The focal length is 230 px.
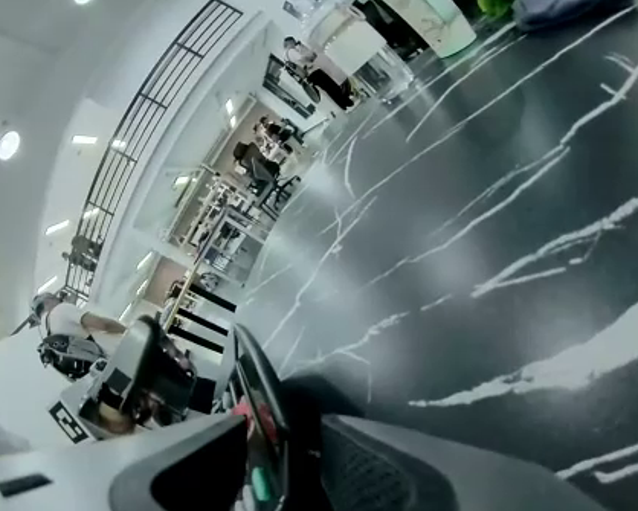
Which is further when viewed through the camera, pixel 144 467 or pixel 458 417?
pixel 458 417

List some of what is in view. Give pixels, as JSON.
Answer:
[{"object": "calculator", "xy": [248, 482]}]

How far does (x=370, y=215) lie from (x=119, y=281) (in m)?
5.911

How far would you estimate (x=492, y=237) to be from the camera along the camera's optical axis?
107 mm

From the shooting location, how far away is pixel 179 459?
40 millimetres

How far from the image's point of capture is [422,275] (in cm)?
12.7

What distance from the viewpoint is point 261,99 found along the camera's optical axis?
4.827 meters

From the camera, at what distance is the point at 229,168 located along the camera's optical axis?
4987mm

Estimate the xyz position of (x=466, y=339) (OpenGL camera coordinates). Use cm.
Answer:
(6.4, -3.3, -8.8)

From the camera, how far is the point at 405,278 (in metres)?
0.135

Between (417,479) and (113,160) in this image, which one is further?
(113,160)

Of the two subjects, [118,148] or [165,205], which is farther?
[165,205]

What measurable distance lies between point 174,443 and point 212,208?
204.18 inches

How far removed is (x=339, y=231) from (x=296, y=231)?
11.0 cm

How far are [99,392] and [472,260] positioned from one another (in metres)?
0.321

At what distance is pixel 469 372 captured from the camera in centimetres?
7.8

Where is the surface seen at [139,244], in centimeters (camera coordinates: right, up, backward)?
(-377.1, 38.5, -407.9)

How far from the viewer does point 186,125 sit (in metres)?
3.909
